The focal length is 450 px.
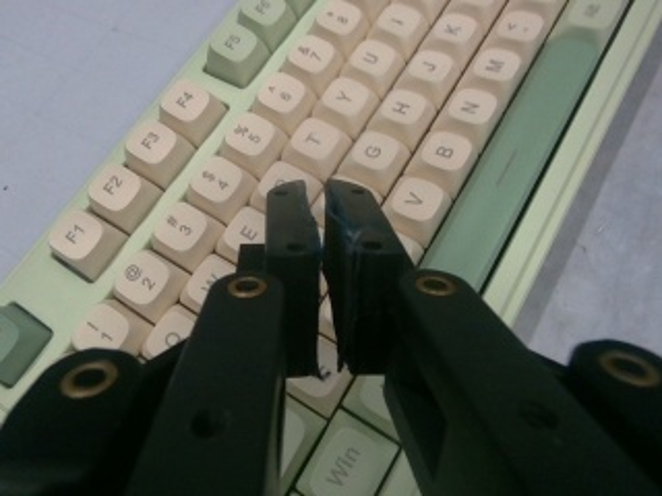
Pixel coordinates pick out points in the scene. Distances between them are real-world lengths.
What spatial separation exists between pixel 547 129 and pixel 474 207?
1.39 inches

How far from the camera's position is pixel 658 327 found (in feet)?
0.470

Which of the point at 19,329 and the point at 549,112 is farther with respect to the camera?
the point at 549,112

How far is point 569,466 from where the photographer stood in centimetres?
4.8

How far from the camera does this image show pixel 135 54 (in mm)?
216

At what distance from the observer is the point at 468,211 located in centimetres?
13.3

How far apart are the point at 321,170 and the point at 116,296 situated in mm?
74

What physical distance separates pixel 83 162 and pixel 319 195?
121mm

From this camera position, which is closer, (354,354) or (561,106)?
(354,354)

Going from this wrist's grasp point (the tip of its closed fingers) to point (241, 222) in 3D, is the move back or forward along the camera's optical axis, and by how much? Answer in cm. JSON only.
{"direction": "forward", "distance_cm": 2.8}

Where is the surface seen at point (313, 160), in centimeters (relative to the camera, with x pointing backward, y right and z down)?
(-14.3, -0.6, -2.8)

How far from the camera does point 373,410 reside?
0.113m

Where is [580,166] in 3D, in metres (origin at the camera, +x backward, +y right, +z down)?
(-0.146, 0.077, -0.025)

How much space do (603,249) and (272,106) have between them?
11.8 cm

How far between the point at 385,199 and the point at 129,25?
179mm

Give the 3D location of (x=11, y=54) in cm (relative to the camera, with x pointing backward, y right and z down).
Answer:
(-22.6, -17.2, -10.5)

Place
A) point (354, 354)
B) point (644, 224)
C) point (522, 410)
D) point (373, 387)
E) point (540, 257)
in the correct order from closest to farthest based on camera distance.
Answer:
1. point (522, 410)
2. point (354, 354)
3. point (373, 387)
4. point (540, 257)
5. point (644, 224)

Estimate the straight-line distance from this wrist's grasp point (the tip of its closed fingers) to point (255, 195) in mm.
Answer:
39

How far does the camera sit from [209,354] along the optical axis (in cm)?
6.1

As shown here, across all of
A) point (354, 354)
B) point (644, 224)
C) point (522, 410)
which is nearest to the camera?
point (522, 410)

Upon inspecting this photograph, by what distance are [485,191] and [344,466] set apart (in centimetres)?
8.5

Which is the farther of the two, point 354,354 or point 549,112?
point 549,112

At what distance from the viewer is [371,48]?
0.158 metres

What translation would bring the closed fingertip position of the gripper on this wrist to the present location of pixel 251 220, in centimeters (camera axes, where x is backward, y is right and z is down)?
(-2.8, -2.0, -0.4)

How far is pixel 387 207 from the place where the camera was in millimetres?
135

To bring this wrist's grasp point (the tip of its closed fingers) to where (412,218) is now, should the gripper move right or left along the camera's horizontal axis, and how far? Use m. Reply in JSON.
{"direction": "right", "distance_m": 0.028}

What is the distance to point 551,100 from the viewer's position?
0.479ft
